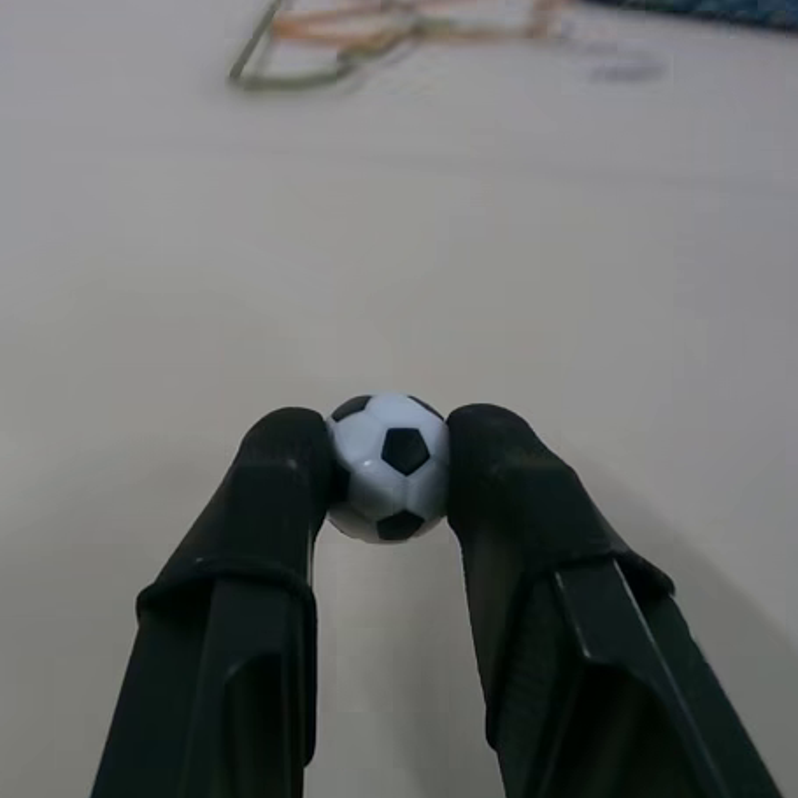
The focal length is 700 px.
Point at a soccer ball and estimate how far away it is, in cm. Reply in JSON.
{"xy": [390, 437], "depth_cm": 9.1}
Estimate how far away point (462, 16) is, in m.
0.410
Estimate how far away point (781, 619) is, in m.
0.115
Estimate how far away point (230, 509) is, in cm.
7.0
